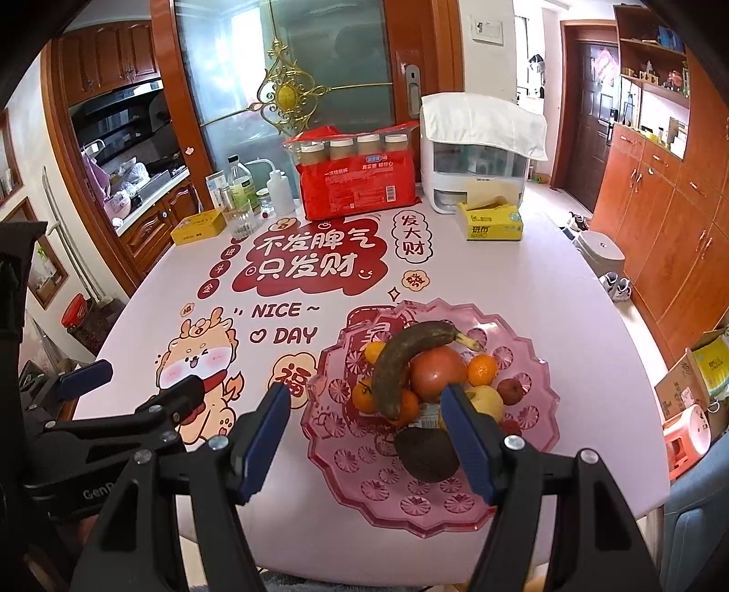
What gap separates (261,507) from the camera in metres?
0.255

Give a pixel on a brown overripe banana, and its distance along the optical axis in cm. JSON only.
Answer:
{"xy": [397, 364], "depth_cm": 28.3}

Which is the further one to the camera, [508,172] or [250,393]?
[508,172]

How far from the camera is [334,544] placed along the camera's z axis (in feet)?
0.732

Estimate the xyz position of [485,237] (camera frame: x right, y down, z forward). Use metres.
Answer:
(0.257, -0.162, 0.540)

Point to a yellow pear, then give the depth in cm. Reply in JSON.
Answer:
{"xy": [490, 403], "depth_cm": 25.4}

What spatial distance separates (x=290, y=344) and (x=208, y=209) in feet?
2.309

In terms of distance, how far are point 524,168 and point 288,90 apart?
2.140 ft

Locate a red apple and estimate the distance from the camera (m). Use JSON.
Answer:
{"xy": [438, 371], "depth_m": 0.296}

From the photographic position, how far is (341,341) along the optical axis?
1.073ft

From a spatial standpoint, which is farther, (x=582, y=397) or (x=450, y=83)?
(x=450, y=83)

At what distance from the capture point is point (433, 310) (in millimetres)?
352

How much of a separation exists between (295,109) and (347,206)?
35.0 centimetres

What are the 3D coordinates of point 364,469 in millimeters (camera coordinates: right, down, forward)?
(-1, 160, 253)

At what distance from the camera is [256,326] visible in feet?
1.478

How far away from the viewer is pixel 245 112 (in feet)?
2.001

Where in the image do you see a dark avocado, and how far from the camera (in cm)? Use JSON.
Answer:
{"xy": [424, 455], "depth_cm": 23.7}

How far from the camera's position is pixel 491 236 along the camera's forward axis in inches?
21.08

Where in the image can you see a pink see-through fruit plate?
(410, 515)

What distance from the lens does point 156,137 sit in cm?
151.4

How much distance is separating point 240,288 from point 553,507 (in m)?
0.634

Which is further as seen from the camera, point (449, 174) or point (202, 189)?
point (202, 189)
